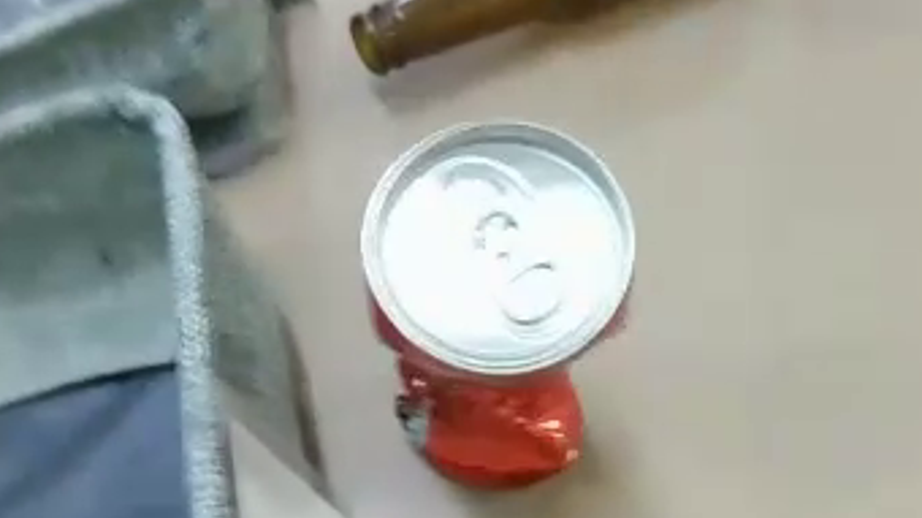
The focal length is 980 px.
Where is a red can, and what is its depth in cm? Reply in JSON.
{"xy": [497, 231], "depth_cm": 18.9}
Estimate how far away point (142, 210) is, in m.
0.28
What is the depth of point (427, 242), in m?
0.19
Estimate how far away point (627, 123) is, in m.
0.36
